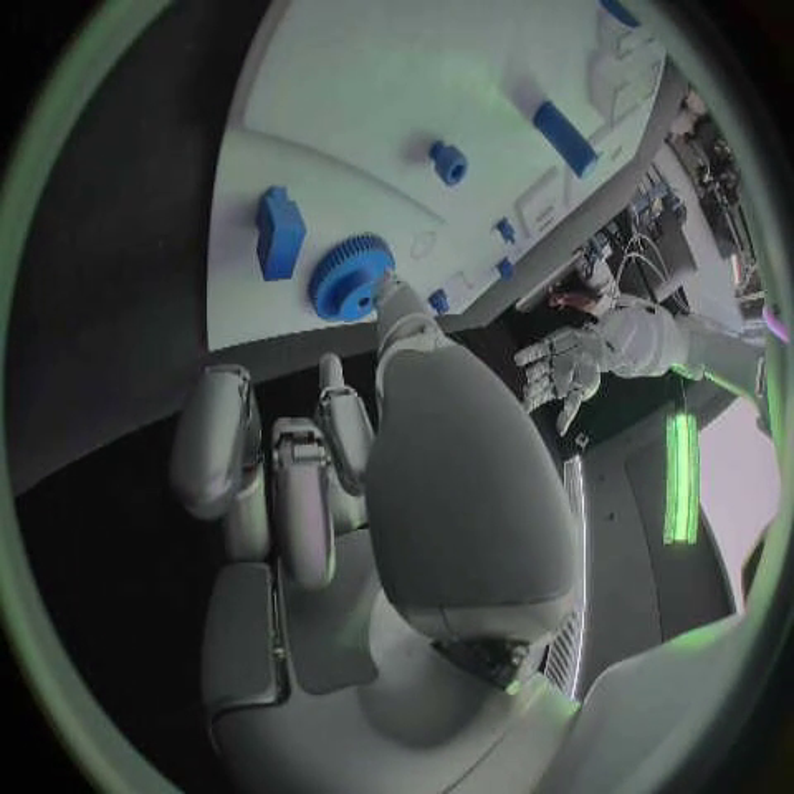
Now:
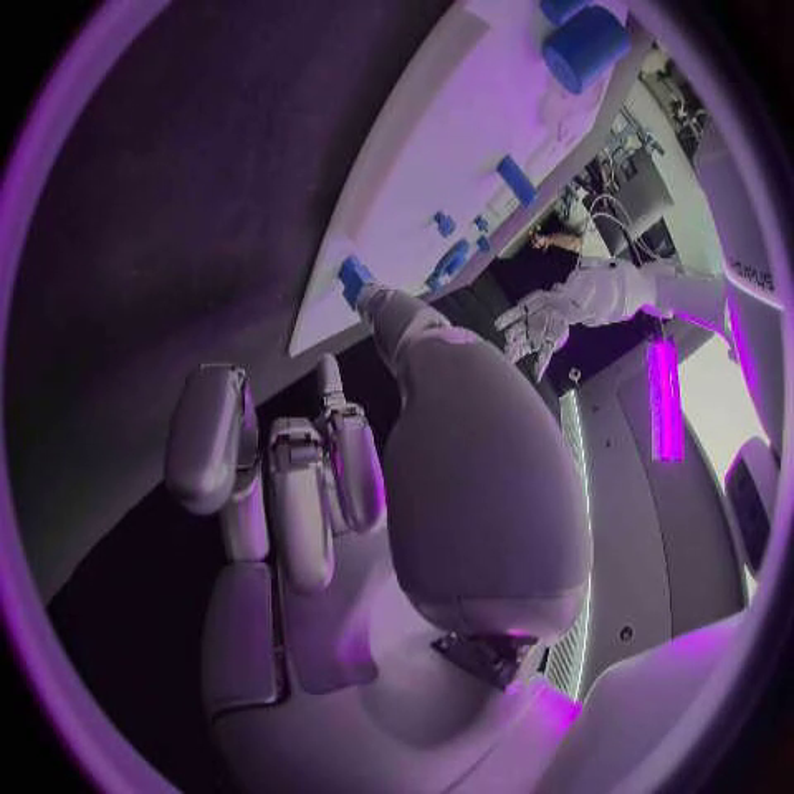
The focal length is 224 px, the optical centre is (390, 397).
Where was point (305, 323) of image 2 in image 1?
[220, 299]
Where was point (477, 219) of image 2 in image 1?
[501, 222]
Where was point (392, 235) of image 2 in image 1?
[352, 158]
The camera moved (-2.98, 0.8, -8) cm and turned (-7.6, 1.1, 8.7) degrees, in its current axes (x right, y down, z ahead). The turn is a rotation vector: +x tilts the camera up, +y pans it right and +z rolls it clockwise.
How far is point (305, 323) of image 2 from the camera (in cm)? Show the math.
Same point in image 1: (220, 299)
Lens distortion: too large to triangulate
Depth by eye ≈ 16.6 cm
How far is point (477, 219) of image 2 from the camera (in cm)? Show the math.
Same point in image 1: (501, 222)
Lens distortion: too large to triangulate
Depth by eye ≈ 23.6 cm
